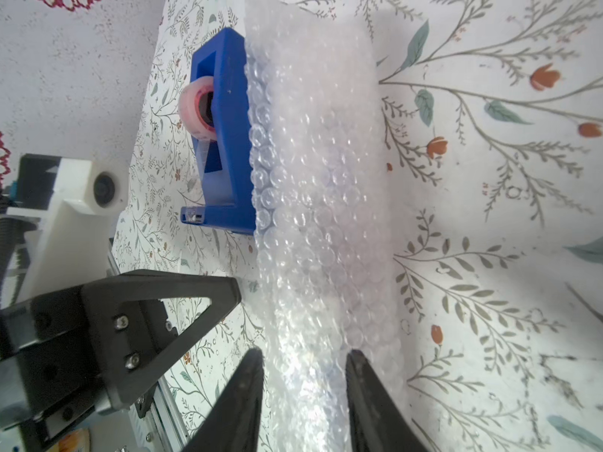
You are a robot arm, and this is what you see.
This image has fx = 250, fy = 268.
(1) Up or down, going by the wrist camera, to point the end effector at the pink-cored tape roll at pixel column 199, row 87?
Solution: Up
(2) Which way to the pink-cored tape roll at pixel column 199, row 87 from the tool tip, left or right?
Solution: Left
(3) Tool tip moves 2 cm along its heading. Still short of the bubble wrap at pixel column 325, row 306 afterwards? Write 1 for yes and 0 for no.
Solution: 1
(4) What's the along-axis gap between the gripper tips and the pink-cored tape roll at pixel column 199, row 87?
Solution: 15.7 cm
